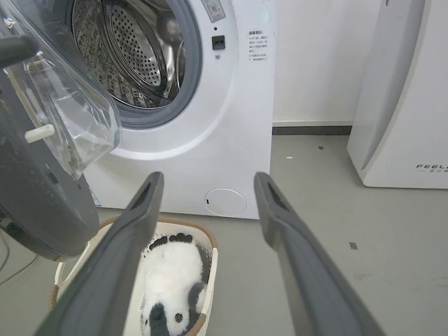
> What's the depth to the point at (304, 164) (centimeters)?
88.5
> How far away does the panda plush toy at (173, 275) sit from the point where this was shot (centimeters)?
43.3
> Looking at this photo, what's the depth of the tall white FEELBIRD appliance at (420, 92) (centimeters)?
53.7
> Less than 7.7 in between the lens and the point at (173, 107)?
No
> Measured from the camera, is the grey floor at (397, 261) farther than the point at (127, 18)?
No
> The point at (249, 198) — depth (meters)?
0.607
